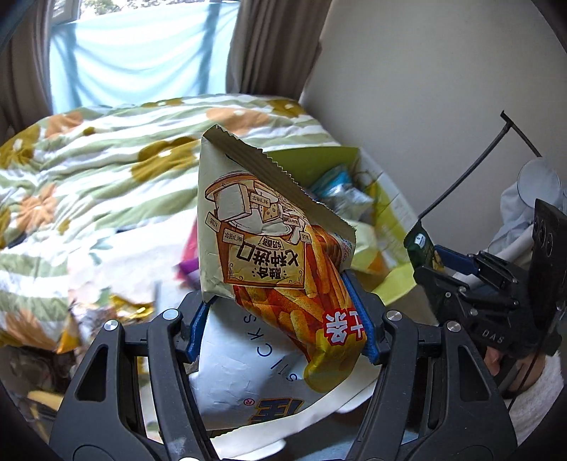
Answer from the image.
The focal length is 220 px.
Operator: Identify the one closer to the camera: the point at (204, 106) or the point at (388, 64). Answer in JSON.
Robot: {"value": "point at (388, 64)"}
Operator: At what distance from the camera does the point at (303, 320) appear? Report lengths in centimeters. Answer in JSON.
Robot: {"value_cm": 7.4}
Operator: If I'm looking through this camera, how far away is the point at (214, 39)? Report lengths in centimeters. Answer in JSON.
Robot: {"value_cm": 96.5}
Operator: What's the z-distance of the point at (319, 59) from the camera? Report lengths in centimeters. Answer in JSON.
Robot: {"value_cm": 109.3}
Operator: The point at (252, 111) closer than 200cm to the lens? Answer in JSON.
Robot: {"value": true}
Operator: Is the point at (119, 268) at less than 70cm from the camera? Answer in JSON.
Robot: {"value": true}
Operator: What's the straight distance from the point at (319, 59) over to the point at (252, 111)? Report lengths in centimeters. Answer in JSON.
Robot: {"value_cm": 56.6}
